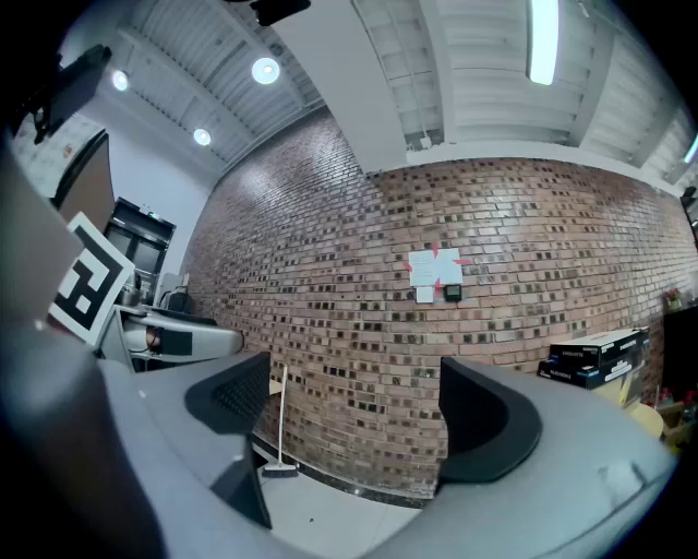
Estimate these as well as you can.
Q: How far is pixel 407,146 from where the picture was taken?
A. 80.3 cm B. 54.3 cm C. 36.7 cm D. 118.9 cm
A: D. 118.9 cm
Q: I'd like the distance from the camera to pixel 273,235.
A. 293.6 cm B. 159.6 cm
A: B. 159.6 cm
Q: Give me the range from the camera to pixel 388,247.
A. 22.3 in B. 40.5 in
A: B. 40.5 in
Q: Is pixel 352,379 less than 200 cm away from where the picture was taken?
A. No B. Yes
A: B. Yes
